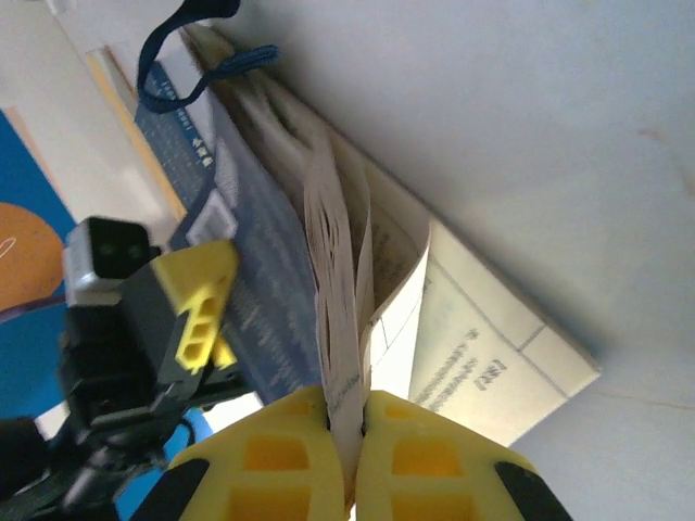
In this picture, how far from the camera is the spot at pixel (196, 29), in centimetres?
16.6 centimetres

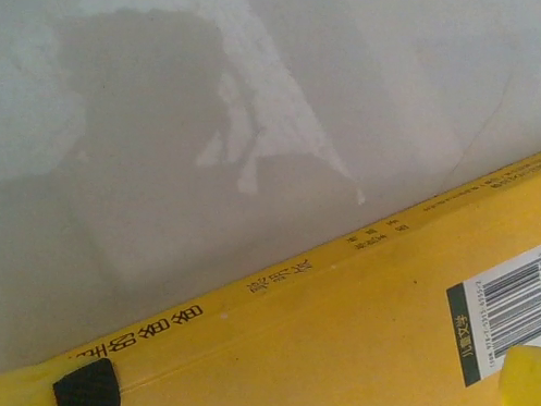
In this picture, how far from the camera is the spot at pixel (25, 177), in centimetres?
8.8 centimetres

